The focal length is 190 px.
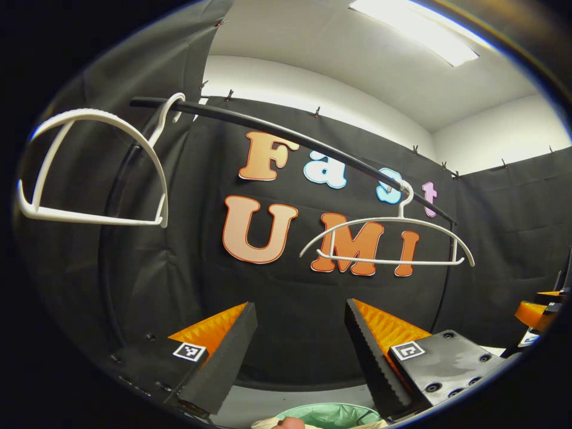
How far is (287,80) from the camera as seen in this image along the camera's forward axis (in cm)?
122.9

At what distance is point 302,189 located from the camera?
90.4cm

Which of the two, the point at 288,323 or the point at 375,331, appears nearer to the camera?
the point at 375,331

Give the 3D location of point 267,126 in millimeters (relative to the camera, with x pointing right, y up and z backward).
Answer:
(-27, 135, -233)

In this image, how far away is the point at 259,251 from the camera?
834 mm

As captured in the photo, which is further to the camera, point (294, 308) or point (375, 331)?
point (294, 308)

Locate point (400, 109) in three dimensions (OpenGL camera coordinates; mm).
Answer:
(1309, 1428, -1620)

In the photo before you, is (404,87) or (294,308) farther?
(404,87)

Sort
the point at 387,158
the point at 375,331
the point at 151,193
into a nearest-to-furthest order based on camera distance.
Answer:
the point at 375,331
the point at 151,193
the point at 387,158

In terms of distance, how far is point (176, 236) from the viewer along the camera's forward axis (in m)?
0.774

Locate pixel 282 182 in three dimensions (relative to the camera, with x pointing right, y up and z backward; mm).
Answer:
(-17, 173, -899)

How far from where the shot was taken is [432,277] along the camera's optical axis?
0.848m

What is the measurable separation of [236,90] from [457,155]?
2363 mm

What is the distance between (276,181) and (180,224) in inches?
20.15

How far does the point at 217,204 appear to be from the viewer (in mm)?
842

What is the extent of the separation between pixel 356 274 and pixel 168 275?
2.942 ft

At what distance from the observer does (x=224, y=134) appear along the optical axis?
0.888m

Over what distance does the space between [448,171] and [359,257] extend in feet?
3.697

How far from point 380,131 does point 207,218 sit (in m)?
1.636

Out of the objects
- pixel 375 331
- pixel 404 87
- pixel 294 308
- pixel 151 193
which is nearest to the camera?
pixel 375 331

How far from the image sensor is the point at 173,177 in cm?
79.5

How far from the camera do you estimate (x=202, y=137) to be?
86.6 centimetres

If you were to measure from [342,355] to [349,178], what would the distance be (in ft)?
3.652
